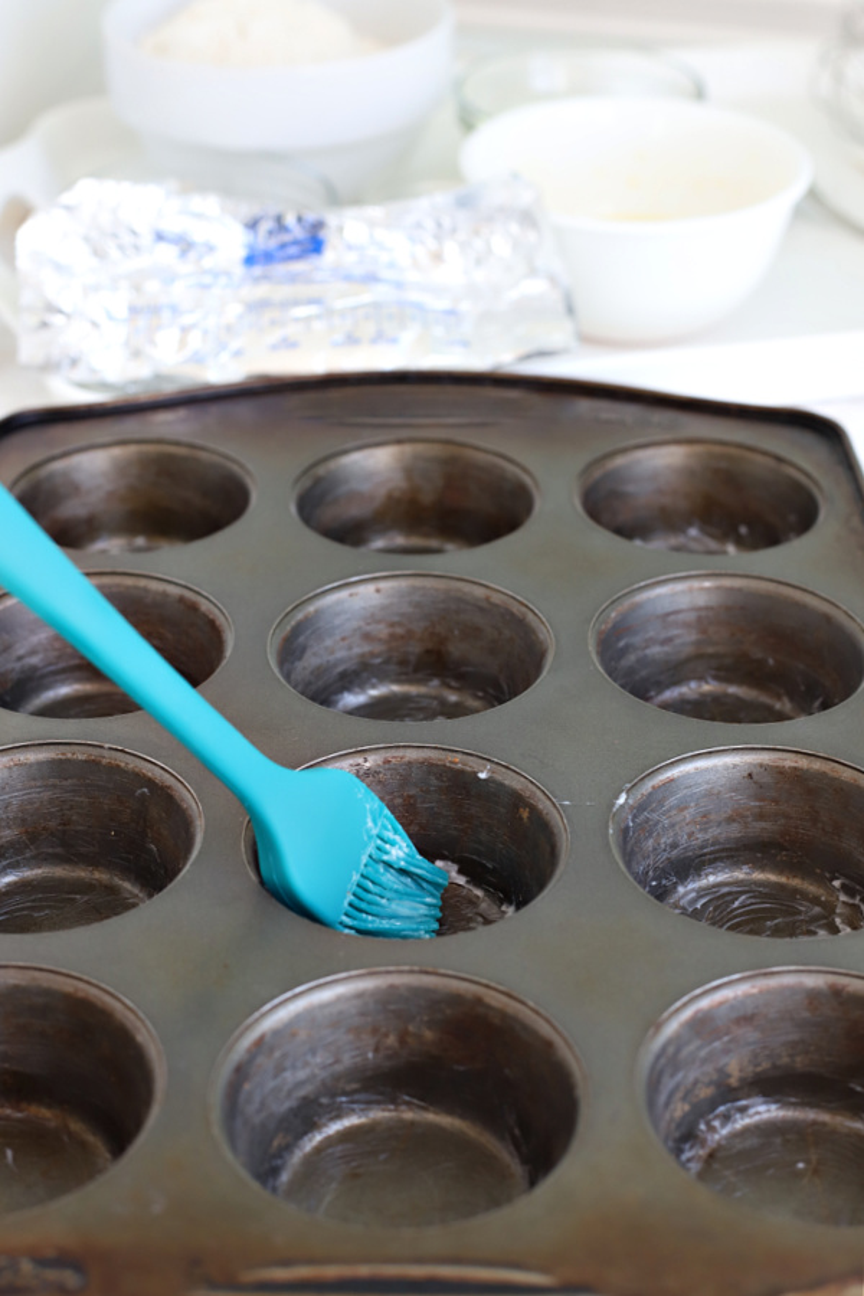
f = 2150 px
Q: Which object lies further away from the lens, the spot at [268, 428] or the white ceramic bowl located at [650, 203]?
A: The white ceramic bowl located at [650, 203].
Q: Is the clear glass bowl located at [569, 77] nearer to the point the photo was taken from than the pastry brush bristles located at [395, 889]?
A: Nope.
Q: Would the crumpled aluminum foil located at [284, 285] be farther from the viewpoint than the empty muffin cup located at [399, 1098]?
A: Yep.
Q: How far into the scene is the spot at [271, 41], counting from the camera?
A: 68.6 centimeters.
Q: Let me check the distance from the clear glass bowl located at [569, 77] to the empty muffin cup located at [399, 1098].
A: 43.1 centimeters.
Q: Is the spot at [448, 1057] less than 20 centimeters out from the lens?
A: Nope.
